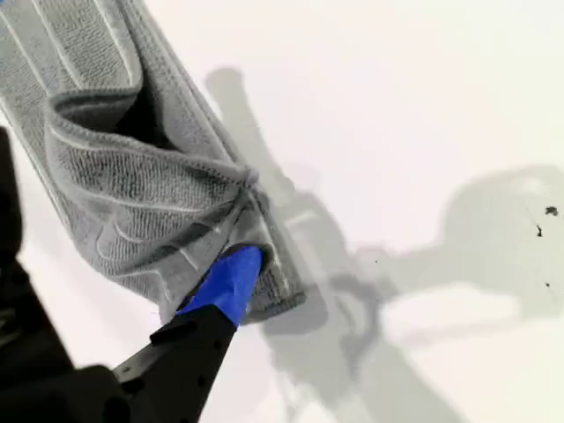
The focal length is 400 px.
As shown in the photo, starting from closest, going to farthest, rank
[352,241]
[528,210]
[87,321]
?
1. [528,210]
2. [352,241]
3. [87,321]

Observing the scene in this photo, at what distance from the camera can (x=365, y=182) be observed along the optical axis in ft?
0.562

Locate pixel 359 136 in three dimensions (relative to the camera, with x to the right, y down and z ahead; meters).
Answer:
(0.031, -0.031, 0.166)

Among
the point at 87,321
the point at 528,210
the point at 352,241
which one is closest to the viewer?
the point at 528,210

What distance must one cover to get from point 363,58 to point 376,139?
0.032 m

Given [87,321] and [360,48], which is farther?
[87,321]

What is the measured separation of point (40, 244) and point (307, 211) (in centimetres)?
21.9

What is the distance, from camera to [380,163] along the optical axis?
0.545 feet

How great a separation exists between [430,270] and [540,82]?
82 mm

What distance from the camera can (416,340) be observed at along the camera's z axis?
18.6 centimetres

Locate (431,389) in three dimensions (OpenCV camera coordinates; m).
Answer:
(0.069, 0.085, 0.190)

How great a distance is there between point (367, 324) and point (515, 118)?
11.0cm

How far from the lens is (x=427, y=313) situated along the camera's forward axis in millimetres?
179

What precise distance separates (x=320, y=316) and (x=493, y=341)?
0.257 ft

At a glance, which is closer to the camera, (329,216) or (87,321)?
(329,216)

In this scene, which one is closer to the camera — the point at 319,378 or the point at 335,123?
the point at 335,123

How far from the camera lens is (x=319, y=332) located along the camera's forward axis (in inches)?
8.17

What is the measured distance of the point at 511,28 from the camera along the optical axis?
0.439ft

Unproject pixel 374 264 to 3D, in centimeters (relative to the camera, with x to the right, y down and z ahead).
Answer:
(4.1, 2.5, 18.3)

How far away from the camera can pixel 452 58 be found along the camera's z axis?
14.4 centimetres

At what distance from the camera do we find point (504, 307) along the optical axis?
0.165 meters

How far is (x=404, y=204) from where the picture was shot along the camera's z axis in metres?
0.168

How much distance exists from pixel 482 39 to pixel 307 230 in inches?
4.10
